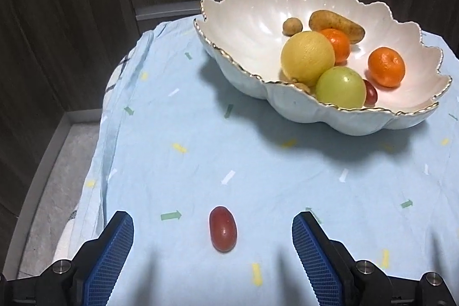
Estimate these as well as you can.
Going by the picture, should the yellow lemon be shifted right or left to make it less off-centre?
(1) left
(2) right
(1) left

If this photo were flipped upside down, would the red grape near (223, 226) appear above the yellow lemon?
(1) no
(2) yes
(2) yes

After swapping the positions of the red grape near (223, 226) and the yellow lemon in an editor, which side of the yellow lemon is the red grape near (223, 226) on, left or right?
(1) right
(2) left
(1) right

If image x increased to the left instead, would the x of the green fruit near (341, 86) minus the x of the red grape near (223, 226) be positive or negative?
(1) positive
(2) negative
(2) negative

